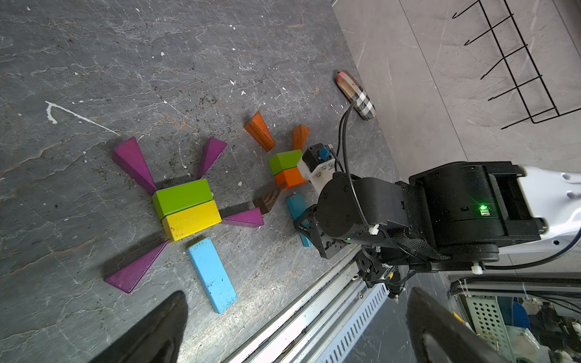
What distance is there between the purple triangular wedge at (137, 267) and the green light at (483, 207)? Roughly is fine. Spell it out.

Three hundred twenty-three millimetres

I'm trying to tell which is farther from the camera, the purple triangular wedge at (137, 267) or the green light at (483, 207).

The purple triangular wedge

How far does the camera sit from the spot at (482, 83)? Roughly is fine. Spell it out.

Five hundred sixty-nine millimetres

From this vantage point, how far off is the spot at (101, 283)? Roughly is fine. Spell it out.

Two hundred thirty-four millimetres

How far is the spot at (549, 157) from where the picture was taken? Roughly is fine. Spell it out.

Five hundred twelve millimetres

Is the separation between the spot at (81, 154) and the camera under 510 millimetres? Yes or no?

Yes

